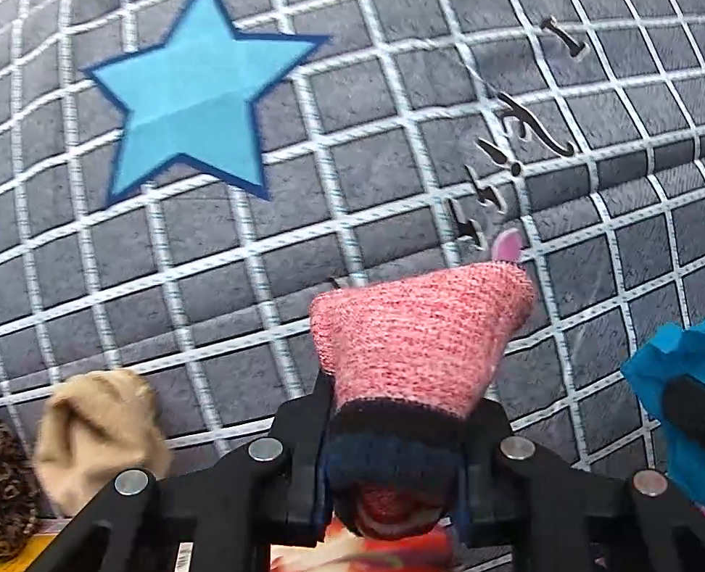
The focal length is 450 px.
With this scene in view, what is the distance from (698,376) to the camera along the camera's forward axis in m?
0.12

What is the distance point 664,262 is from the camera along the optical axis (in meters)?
0.20

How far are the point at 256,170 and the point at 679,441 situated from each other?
0.22 metres

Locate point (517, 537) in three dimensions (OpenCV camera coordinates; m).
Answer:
(0.027, 0.044, 0.064)

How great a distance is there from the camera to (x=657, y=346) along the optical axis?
138mm

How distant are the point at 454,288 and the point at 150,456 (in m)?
0.13

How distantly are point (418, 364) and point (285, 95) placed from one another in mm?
164

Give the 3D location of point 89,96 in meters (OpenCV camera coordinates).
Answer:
(-0.146, -0.099, 0.196)

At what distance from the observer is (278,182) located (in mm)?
198

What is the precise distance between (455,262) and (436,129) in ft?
0.21

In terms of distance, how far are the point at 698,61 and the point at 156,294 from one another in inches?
13.74

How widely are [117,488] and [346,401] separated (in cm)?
4.7

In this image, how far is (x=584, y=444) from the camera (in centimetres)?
20.1

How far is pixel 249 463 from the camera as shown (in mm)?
76

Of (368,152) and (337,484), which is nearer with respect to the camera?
(337,484)

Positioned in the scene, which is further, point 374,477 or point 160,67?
point 160,67

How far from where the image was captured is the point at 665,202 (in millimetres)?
197

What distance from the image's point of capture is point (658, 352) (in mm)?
137

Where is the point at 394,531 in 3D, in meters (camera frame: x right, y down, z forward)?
(0.008, 0.054, 0.087)

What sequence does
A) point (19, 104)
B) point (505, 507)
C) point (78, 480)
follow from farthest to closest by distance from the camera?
point (19, 104), point (78, 480), point (505, 507)

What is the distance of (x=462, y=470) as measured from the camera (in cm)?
7.7

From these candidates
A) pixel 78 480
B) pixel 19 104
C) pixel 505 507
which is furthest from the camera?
pixel 19 104

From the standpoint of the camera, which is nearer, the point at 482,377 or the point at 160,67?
the point at 482,377
